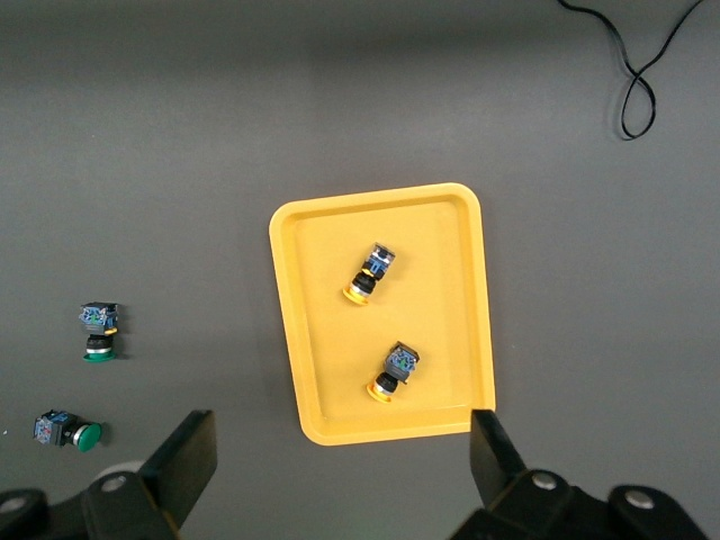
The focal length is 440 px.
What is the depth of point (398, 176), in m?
0.562
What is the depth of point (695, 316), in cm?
58.1
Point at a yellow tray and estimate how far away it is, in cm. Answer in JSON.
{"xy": [429, 304], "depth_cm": 58.7}
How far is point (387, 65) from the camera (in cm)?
54.0
